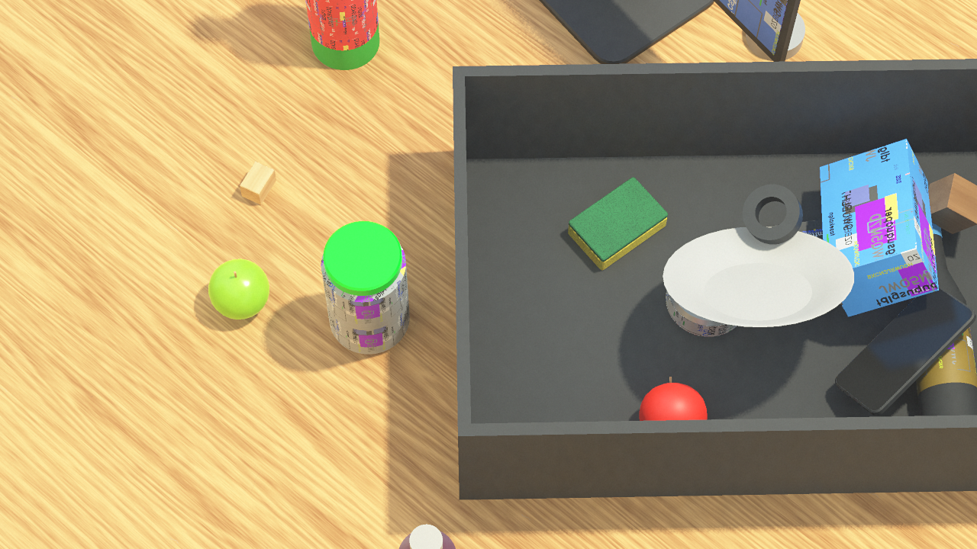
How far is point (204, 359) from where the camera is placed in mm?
2040

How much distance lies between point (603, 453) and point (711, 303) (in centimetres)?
19.5

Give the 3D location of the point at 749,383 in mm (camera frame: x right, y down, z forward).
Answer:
(266, 111, 2029)

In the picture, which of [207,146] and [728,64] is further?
[207,146]

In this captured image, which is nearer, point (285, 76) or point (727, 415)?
point (727, 415)

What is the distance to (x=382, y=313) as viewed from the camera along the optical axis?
1.958 m

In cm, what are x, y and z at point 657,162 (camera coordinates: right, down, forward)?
(18.2, -12.1, 214.4)

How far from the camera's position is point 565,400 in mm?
2019

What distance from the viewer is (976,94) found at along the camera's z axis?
2.046m

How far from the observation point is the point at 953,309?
1.975m

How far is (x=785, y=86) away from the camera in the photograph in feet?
6.642

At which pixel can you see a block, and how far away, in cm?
(258, 183), 210.5 cm

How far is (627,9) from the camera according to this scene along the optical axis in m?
2.223

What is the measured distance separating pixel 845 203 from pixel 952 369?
19.9 cm

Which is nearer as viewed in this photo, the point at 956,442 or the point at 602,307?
the point at 956,442

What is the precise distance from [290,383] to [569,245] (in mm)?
328

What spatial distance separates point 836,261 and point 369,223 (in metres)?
0.463

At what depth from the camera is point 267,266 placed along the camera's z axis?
2089 mm

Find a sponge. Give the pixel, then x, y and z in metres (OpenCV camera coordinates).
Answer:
(617,223), at (0.135, -0.053, 2.080)
